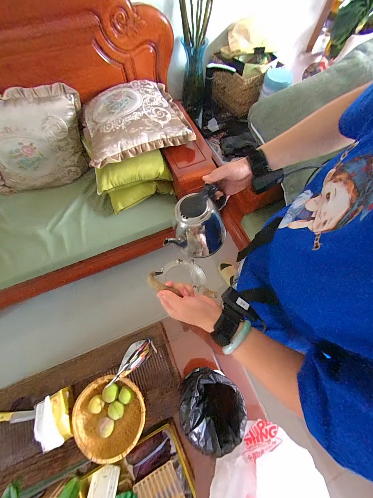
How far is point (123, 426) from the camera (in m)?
0.583
